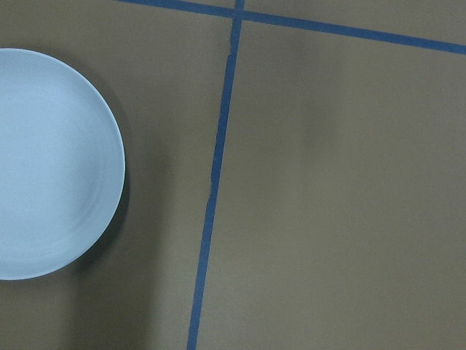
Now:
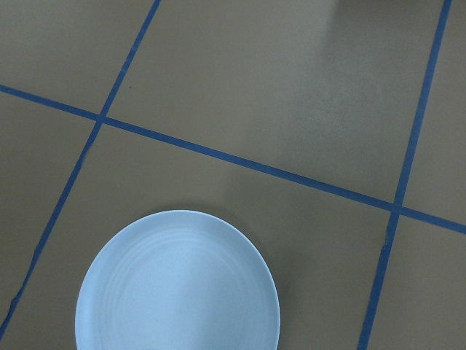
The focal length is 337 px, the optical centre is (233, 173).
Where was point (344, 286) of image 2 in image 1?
[193, 104]
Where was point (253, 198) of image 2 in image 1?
[82, 28]
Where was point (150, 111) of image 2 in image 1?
out of view
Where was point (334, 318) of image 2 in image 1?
[188, 137]
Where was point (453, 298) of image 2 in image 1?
[300, 95]
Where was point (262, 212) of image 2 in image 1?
[95, 42]
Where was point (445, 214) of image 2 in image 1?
[287, 11]
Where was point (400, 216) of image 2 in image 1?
[243, 21]
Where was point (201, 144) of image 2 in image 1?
out of view
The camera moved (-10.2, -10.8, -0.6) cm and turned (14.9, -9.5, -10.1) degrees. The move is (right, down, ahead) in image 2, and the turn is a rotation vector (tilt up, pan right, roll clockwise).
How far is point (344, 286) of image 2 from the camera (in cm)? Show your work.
Match in image 1: (193, 104)
Lens distortion: small
Without the rotation = (193, 104) rotated by (-14.9, 9.5, 10.1) degrees = (254, 192)
Parallax in y = 192 - 286 = -94 px
Pixels from centre = 192 - 173 = 19 px
Depth = (focal length * move down - pixels from centre * move ahead) / parallax = (337 * (-10.8) - 19 * (-0.6)) / (-94) = (-3639.6 - (-11.4)) / (-94) = -3628.2 / (-94) = 38.6 cm
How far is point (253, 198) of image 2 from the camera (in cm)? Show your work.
Match in image 1: (82, 28)
Lens distortion: small
Without the rotation = (82, 28) rotated by (-14.9, 9.5, 10.1) degrees = (170, 111)
Parallax in y = 111 - 198 = -87 px
Pixels from centre = 111 - 173 = -62 px
Depth = (focal length * move down - pixels from centre * move ahead) / parallax = (337 * (-10.8) - (-62) * (-0.6)) / (-87) = (-3639.6 - 37.2) / (-87) = -3676.8 / (-87) = 42.3 cm
